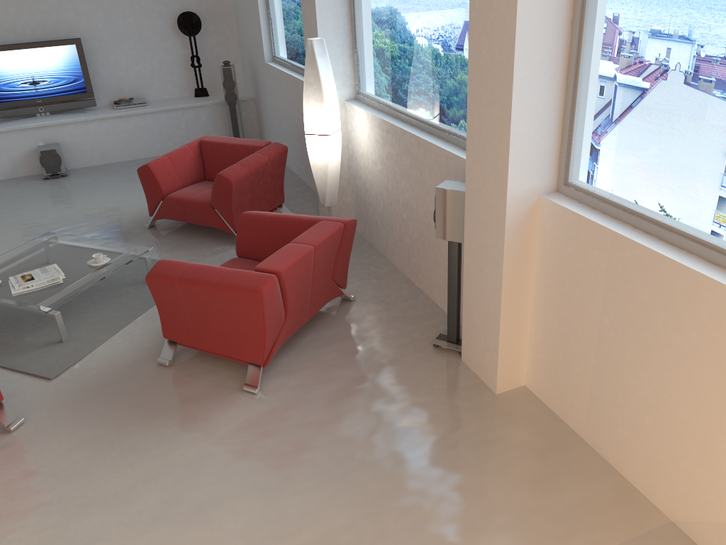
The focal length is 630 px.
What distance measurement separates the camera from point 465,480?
311 cm

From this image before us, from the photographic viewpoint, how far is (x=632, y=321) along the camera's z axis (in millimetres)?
2788

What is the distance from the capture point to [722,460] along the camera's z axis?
2.49 metres

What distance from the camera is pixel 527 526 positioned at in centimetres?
284

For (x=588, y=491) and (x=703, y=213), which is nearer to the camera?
(x=703, y=213)

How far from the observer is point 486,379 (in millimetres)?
3766

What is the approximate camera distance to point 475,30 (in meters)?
3.08

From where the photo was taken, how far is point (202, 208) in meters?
5.80

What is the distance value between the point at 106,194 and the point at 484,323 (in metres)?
5.39

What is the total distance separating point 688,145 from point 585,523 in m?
1.70

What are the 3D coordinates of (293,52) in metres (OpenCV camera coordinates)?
(-0.78, -2.48, 7.10)

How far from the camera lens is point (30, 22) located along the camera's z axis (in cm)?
804

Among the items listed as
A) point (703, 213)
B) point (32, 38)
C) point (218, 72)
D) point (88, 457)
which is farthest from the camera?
point (218, 72)

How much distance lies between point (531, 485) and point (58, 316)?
130 inches

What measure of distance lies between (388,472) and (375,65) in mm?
3291

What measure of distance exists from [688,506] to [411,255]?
8.82 feet

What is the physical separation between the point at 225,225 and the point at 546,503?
12.6 ft

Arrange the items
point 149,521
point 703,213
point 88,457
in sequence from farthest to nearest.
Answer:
point 88,457 > point 149,521 > point 703,213

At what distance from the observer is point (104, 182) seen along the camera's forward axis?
7.75 m

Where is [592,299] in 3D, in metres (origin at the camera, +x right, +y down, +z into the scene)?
(1.10, 0.13, 3.01)

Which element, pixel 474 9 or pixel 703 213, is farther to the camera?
pixel 474 9

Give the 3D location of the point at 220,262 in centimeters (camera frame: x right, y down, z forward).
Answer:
(-125, -9, 552)

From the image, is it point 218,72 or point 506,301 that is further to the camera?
point 218,72
